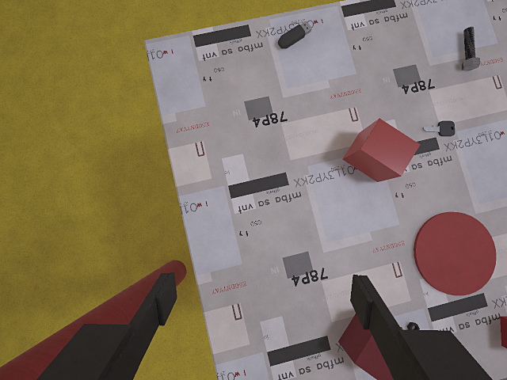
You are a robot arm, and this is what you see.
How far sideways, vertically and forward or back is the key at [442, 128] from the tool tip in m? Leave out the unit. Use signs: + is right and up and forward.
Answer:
[+0.212, +0.046, +0.242]
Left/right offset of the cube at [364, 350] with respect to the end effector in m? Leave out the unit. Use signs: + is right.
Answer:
+0.097
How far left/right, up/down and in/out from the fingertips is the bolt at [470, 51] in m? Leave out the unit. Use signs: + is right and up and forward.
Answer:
[+0.246, +0.135, +0.272]
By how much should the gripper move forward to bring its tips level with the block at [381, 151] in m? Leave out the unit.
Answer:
0.180
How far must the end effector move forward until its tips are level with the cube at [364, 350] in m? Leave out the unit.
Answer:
0.114
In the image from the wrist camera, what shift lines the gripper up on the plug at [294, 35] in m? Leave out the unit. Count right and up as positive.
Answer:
[+0.035, +0.151]
